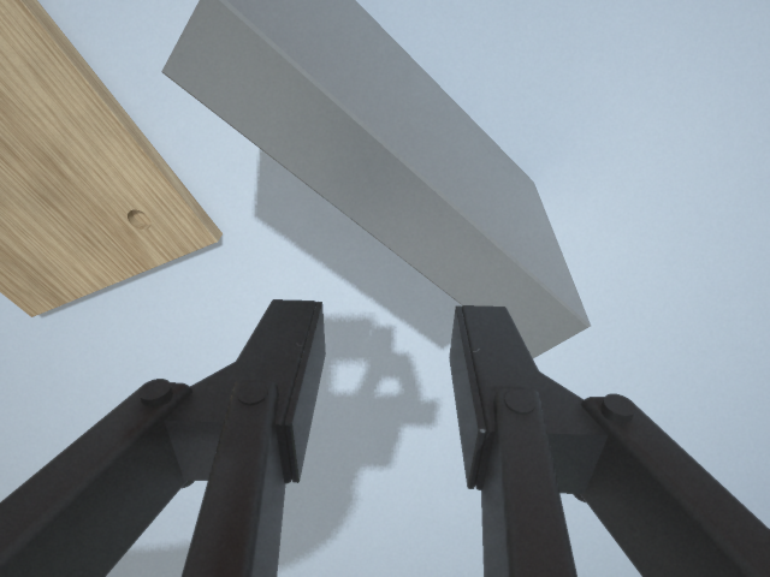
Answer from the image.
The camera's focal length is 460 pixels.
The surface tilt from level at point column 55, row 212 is 0 deg.
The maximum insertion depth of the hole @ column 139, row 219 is 5 mm.
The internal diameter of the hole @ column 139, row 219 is 12 mm.
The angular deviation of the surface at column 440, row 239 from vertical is 90 deg.
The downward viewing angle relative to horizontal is 50 deg.
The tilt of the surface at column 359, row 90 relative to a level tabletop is 90 deg.
